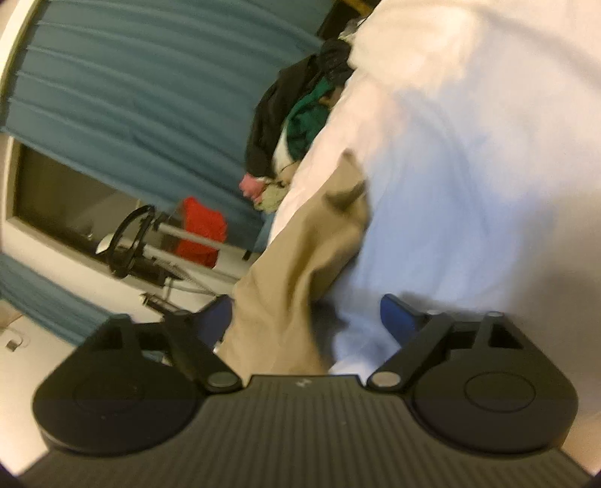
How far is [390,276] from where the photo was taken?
0.171 metres

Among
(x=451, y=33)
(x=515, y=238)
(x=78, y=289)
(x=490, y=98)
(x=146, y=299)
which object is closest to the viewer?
(x=515, y=238)

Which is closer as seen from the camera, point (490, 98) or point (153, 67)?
point (490, 98)

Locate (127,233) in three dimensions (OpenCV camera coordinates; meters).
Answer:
(-0.724, -0.002, 0.969)

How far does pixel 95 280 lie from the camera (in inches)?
56.89

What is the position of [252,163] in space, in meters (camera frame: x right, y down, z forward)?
(-0.194, -0.258, 0.983)

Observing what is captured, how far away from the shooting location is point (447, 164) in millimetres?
156

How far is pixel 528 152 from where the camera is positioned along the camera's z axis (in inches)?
4.02

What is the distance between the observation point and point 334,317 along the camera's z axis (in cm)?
20.8

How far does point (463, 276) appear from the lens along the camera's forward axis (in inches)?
4.81

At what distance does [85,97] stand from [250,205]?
1.117m

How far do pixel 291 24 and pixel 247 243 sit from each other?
1106 mm

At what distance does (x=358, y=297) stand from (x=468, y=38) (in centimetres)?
21.9

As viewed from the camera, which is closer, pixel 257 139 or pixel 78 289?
pixel 257 139

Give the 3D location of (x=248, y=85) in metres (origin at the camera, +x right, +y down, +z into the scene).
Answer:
(-0.277, -0.713, 1.191)

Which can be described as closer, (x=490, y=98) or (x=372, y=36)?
(x=490, y=98)

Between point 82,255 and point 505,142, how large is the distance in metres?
2.081

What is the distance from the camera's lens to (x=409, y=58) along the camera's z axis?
213mm

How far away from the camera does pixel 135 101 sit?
1085 millimetres

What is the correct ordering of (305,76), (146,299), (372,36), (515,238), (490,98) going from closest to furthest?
(515,238)
(490,98)
(372,36)
(305,76)
(146,299)

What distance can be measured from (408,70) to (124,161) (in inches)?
55.81

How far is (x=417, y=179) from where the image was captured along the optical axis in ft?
0.589

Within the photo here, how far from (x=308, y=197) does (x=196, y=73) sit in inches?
46.60
